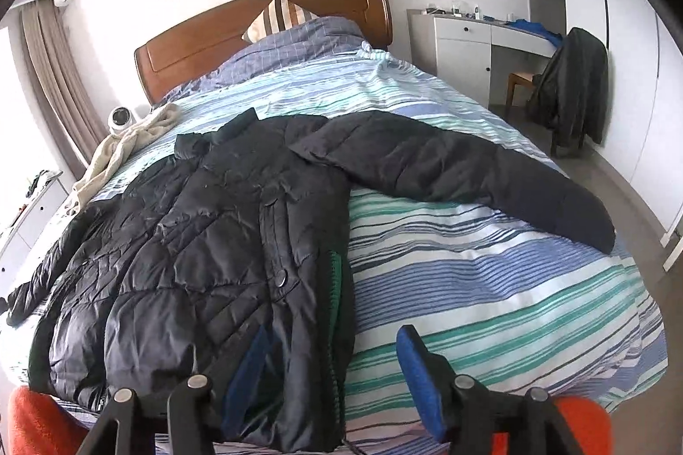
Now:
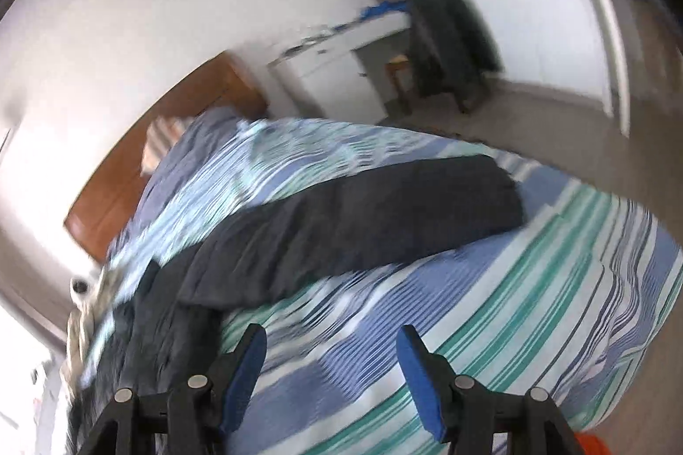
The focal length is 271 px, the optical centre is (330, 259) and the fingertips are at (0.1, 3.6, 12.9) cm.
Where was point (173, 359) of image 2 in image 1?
[297, 199]
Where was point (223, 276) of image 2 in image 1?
[370, 156]
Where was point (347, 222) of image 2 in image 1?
[504, 178]
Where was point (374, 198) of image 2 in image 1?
[522, 174]
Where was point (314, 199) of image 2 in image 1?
[474, 146]
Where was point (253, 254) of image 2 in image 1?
[409, 154]
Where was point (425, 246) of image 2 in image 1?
[556, 228]
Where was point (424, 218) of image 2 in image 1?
[557, 211]
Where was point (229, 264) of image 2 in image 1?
[378, 150]
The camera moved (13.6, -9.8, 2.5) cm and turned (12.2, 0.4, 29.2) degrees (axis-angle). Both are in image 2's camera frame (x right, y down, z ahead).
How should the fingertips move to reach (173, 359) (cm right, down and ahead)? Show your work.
In image 1: (297, 199)
Lens distortion: too large to triangulate
Depth by eye ≈ 25.6 cm
Right of the camera ≈ -18.0 cm
Down from the camera ≈ 11.5 cm
Offset = (right, down, depth) - fingertips = (-18.0, 11.5, 25.6) - (0.1, 3.6, 12.9) = (-18.1, 7.9, 12.7) cm
Between the fingers? no
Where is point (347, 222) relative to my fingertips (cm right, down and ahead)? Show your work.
In image 1: (504, 178)
Lens distortion: too large to triangulate
Depth by eye ≈ 27.2 cm
Right of the camera = (x - centre x) × depth / focal length = (347 - 330) × 27.2 / 271 = 1.7 cm
Down from the camera = (y - centre y) × depth / focal length = (222 - 259) × 27.2 / 271 = -3.7 cm
Offset = (right, down, depth) - fingertips = (1.7, -3.7, 27.2) - (0.1, 3.6, 12.9) = (1.6, -7.3, 14.3) cm
Between the fingers? no
